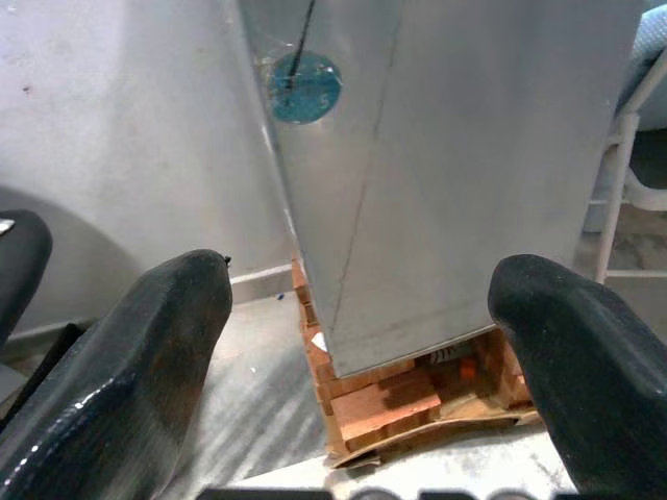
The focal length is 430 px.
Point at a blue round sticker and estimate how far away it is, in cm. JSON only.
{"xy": [302, 98], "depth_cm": 41.4}
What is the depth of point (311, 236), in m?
0.517
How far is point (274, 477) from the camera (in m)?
0.810
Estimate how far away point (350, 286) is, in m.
0.581
